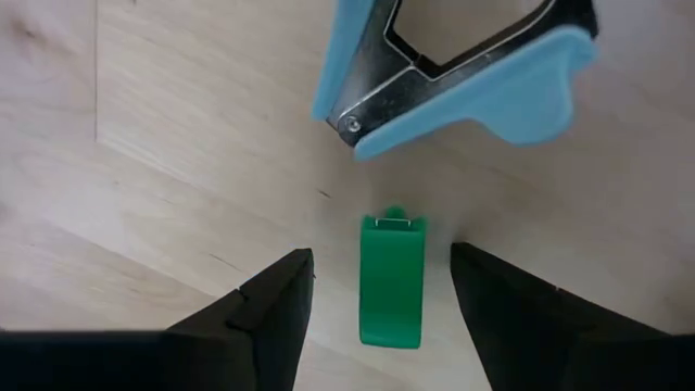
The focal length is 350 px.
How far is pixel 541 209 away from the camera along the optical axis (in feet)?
0.27

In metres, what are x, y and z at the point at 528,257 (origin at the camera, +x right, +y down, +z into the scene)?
(0.046, 0.015, 0.090)

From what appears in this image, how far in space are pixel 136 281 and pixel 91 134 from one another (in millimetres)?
55

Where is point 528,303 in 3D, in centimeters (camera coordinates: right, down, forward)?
(3.5, 2.1, 6.8)

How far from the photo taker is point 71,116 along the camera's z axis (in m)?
0.09

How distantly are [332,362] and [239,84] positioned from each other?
9.8 cm

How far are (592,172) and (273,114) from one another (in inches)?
2.87

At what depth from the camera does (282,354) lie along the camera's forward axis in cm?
7.3

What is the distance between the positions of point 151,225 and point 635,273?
13.5 centimetres

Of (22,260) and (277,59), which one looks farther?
(22,260)

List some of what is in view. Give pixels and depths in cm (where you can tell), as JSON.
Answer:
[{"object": "blue staple remover", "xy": [456, 76]}, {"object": "tiny green block", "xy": [391, 284], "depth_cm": 9.1}]

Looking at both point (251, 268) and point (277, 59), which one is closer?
point (277, 59)

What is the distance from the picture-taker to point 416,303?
90 millimetres

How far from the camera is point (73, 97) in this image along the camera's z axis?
91 millimetres

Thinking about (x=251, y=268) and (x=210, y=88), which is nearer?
(x=210, y=88)

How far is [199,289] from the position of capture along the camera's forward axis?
4.71 inches

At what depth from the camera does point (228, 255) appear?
0.358 ft

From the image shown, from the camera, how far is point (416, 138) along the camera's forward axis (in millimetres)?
80
